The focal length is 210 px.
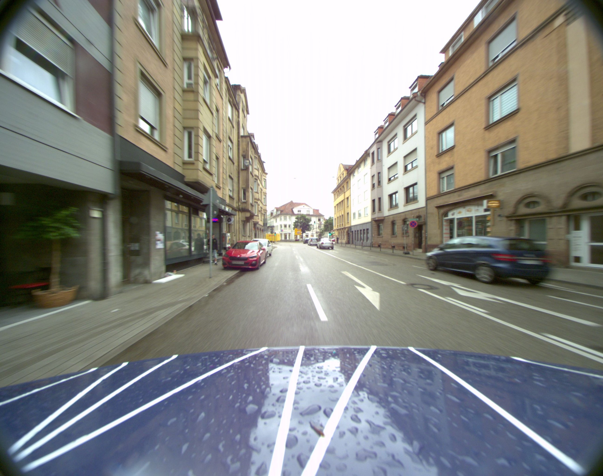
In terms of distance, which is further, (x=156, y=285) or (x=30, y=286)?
(x=156, y=285)

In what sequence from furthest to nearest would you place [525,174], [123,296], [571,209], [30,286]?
[525,174] > [571,209] > [123,296] > [30,286]

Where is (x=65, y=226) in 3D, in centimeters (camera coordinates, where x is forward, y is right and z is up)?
(478, -537, 30)

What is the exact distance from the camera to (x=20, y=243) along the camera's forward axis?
4.36 meters

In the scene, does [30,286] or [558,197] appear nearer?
[30,286]

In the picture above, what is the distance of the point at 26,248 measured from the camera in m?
4.58

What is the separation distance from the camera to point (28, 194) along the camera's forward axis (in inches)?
193

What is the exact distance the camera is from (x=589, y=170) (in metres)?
8.49

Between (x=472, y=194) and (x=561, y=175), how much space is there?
15.2 feet

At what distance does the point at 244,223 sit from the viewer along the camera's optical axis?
74.7 ft

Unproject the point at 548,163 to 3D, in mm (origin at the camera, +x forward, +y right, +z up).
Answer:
(9754, 11333, 3541)

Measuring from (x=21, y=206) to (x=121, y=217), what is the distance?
2.54 m

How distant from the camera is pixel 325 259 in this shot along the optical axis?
1554 centimetres

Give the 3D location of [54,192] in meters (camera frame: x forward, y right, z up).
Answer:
(4.40, -5.16, 1.00)

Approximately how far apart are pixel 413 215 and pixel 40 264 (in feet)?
76.3

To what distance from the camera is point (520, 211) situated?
11030mm

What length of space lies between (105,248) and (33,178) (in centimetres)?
217

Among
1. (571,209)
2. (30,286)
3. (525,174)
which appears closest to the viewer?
(30,286)

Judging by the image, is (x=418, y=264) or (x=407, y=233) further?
(x=407, y=233)

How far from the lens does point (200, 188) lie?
1021cm

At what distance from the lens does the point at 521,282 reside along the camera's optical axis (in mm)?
5821

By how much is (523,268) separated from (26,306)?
12.4 meters

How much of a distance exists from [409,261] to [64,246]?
16.2 m
